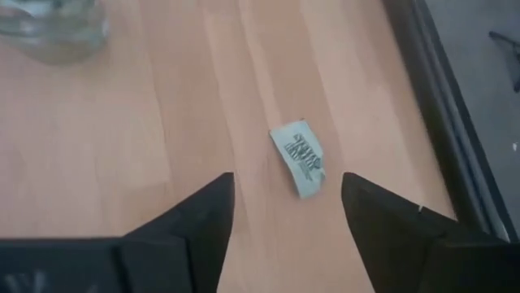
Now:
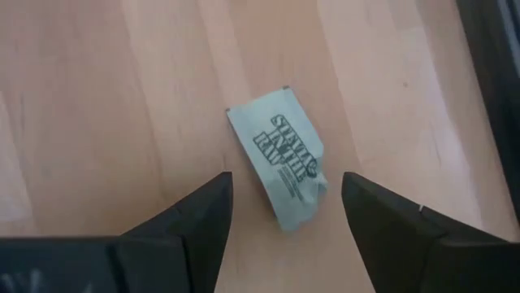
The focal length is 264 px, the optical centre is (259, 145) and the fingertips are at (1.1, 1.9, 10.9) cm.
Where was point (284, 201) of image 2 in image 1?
[302, 181]
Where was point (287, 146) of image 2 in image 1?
[303, 150]
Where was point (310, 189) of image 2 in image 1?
[316, 175]
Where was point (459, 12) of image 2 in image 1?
[408, 74]
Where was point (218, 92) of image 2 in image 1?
[264, 121]
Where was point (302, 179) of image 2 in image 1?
[312, 169]
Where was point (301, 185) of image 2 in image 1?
[311, 172]
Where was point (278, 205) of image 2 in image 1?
[299, 182]
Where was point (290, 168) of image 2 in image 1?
[305, 163]
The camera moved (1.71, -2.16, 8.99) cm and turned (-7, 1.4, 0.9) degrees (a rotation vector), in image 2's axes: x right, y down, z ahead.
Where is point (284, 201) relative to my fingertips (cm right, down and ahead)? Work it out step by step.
Same point in image 1: (302, 181)
Lens distortion: small
With the camera's turn undone = (302, 181) rotated by (7, -1.4, -0.9) degrees = (295, 148)
Disparity in y = 148 − 201 = -53 px
Pixels from centre = 148 − 145 = 3 px
Depth = (focal length × move down − pixels from centre × move ahead) / disparity = (264 × (-2.16) − 3 × 8.99) / (-53) = (-570.24 − 26.97) / (-53) = -597.21 / (-53) = 11.3 cm
Right of the camera = (x − centre x) × depth / focal length = (284 − 259) × 11.3 / 264 = 1.1 cm
Down from the camera = (y − centre y) × depth / focal length = (201 − 145) × 11.3 / 264 = 2.4 cm
Offset = (right, down, depth) − fingertips = (1.1, 2.4, 11.3) − (1.1, 1.9, 10.9) = (0.0, 0.5, 0.4) cm
Between the fingers? yes
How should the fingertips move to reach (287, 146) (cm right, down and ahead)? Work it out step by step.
Same point in image 1: (303, 150)
Lens distortion: small
With the camera's turn undone = (303, 150) rotated by (7, -1.4, -0.9) degrees = (296, 117)
Disparity in y = 117 − 146 = -29 px
Pixels from centre = 117 − 145 = -28 px
Depth = (focal length × move down − pixels from centre × move ahead) / disparity = (264 × (-2.16) − (-28) × 8.99) / (-29) = (-570.24 − (-251.72)) / (-29) = -318.52 / (-29) = 11.0 cm
Right of the camera = (x − centre x) × depth / focal length = (287 − 259) × 11.0 / 264 = 1.2 cm
Down from the camera = (y − centre y) × depth / focal length = (146 − 145) × 11.0 / 264 = 0.0 cm
Offset = (right, down, depth) − fingertips = (1.2, 0.0, 11.0) − (1.1, 1.9, 10.9) = (0.1, -1.9, 0.1) cm
Between the fingers? maybe
